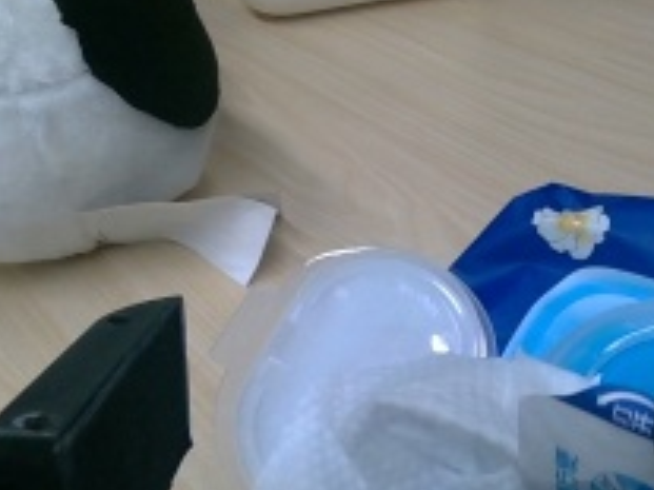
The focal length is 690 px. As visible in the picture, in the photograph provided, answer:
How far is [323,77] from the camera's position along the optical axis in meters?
0.40

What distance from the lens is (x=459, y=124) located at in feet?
1.15

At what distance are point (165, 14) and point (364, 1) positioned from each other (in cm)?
23.4

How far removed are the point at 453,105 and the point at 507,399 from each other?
0.25 meters

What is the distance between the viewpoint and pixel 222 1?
502 mm

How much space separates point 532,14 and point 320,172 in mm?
205

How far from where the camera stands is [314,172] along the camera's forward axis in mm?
333

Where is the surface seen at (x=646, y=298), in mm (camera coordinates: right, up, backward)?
(89, -15, -186)

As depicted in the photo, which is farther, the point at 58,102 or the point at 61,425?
the point at 58,102

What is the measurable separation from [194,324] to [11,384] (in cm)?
6.9

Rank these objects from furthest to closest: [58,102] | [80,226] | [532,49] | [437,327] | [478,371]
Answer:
1. [532,49]
2. [80,226]
3. [58,102]
4. [437,327]
5. [478,371]

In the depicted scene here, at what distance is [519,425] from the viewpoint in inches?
4.92

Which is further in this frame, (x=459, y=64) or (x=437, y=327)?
(x=459, y=64)

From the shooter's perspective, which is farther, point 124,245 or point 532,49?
point 532,49

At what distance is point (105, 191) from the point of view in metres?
0.29

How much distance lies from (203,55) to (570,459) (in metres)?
0.22

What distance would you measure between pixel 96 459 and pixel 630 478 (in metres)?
0.09

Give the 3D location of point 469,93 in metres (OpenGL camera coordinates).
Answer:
(0.077, 0.081, -0.373)

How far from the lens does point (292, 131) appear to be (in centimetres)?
36.2

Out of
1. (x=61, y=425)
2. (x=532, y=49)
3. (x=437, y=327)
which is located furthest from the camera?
(x=532, y=49)

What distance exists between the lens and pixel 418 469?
0.15 meters

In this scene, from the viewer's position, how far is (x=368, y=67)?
1.331 ft

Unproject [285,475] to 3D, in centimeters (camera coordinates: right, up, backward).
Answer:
(-0.9, -5.3, -15.6)
